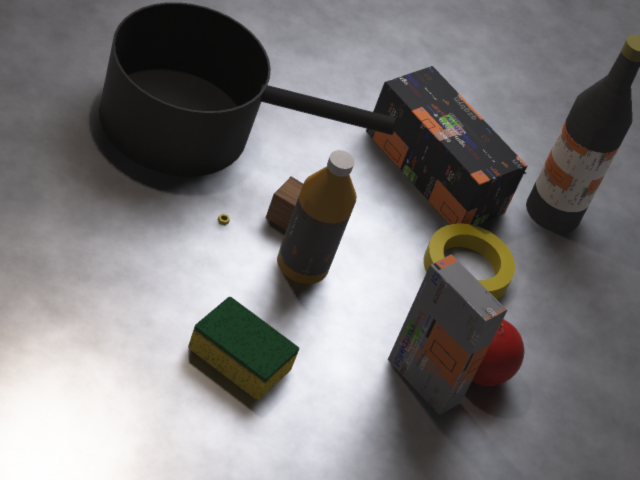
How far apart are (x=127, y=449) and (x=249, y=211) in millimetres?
412

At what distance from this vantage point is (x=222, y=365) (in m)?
2.141

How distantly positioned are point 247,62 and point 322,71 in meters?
0.172

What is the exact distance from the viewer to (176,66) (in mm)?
2468

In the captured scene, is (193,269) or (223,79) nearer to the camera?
(193,269)

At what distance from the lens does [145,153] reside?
2327 millimetres

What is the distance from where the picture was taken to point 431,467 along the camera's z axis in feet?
7.013

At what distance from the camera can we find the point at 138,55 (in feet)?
7.970

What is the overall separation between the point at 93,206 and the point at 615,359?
0.669 m

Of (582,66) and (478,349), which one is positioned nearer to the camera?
(478,349)

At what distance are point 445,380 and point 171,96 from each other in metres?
0.557

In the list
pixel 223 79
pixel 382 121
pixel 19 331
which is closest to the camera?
pixel 19 331

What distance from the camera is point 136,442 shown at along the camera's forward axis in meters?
2.055

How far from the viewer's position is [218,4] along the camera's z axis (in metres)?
2.593

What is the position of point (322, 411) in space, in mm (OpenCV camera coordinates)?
(3, 196, 2152)

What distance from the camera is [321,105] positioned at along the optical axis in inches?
91.08

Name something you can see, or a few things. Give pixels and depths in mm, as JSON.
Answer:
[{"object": "bottle", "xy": [319, 221], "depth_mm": 2202}, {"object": "box", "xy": [446, 334], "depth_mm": 2131}]

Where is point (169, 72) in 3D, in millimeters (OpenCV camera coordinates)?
(-197, -220, 2467)
